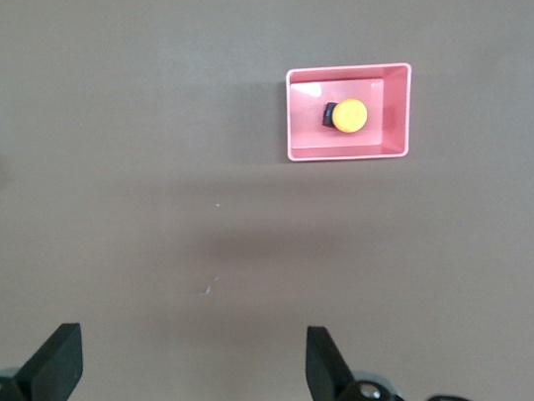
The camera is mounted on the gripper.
(1) How far forward along the approach axis does the button seen at (350, 116) sit relative to the gripper's fingertips?
Solution: 298 mm.
(2) In the approach direction, what's the distance between the fingertips and the box seen at (398, 116)?
Solution: 326 mm.
(3) Does the button seen at (350, 116) lie on the left-hand or right-hand side of the gripper?
Solution: Right.
(4) Tell me whether the box seen at (398, 116) is above or below the gripper axis in the wrist view, and how far.
Solution: 123 mm up.
(5) Operator check: the box seen at (398, 116) left or right of TCP?
Solution: Right.
